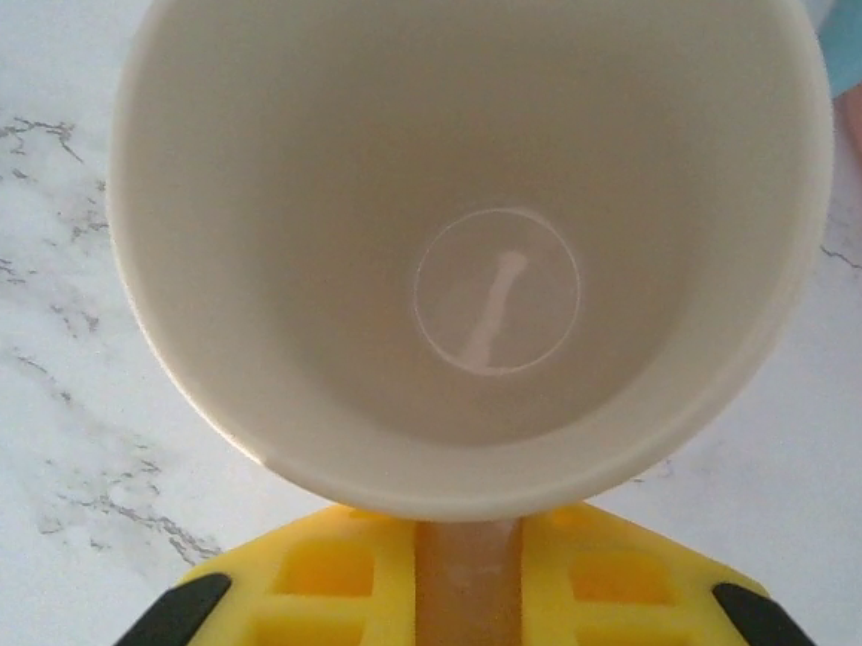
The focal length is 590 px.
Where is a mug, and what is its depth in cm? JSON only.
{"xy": [463, 241], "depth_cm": 13.6}
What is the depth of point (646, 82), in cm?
8.1
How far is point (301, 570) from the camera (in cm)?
7.1
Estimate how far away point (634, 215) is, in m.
0.100
